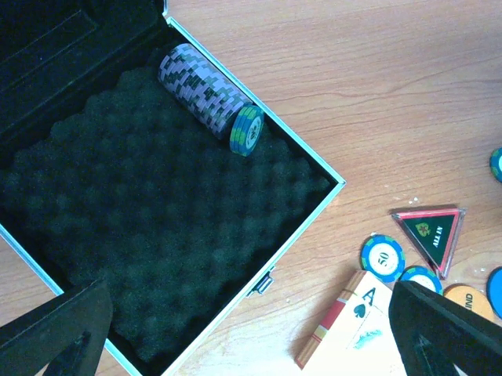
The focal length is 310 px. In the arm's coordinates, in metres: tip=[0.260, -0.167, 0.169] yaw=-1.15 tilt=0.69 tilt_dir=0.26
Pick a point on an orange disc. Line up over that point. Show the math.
Orange disc: pixel (464, 295)
Spot straight below the gripper: (226, 280)
Offset right in the image: about 0.207 m
Offset up in the image: about -0.015 m
Image right, in the arm's axes = (cos(yaw), sin(yaw)) = (cos(-1.15), sin(-1.15)) = (0.408, -0.913)
Image up, in the arm's axes = (-sin(yaw), cos(yaw)) = (0.913, 0.408)
Move = offset right * image right + offset up * image up = 0.207 * (0.408, -0.913) + (-0.015) * (0.913, 0.408) = (0.071, -0.195) m
Target = tip + move = (0.260, -0.167) + (0.071, -0.195) = (0.331, -0.362) m
Distance to move = sqrt(0.071^2 + (-0.195)^2) = 0.208 m
Lined up already (within 0.02 m)? 0.208 >= 0.02, so no
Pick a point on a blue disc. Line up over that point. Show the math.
Blue disc: pixel (382, 254)
Spot straight below the gripper: (226, 280)
Offset right in the image: about 0.136 m
Offset up in the image: about 0.019 m
Image right, in the arm's axes = (cos(yaw), sin(yaw)) = (cos(-1.15), sin(-1.15)) = (0.408, -0.913)
Image up, in the arm's axes = (-sin(yaw), cos(yaw)) = (0.913, 0.408)
Move = offset right * image right + offset up * image up = 0.136 * (0.408, -0.913) + 0.019 * (0.913, 0.408) = (0.073, -0.116) m
Target = tip + move = (0.260, -0.167) + (0.073, -0.116) = (0.333, -0.283) m
Distance to move = sqrt(0.073^2 + (-0.116)^2) = 0.137 m
Lined up already (within 0.02 m)? 0.137 >= 0.02, so no
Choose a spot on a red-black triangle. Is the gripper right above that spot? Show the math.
Red-black triangle: pixel (433, 229)
Spot straight below the gripper: (226, 280)
Offset right in the image: about 0.187 m
Offset up in the image: about 0.042 m
Image right, in the arm's axes = (cos(yaw), sin(yaw)) = (cos(-1.15), sin(-1.15)) = (0.408, -0.913)
Image up, in the arm's axes = (-sin(yaw), cos(yaw)) = (0.913, 0.408)
Move = offset right * image right + offset up * image up = 0.187 * (0.408, -0.913) + 0.042 * (0.913, 0.408) = (0.115, -0.154) m
Target = tip + move = (0.260, -0.167) + (0.115, -0.154) = (0.375, -0.321) m
Distance to move = sqrt(0.115^2 + (-0.154)^2) = 0.192 m
Lined up (within 0.02 m)? 0.192 >= 0.02, so no
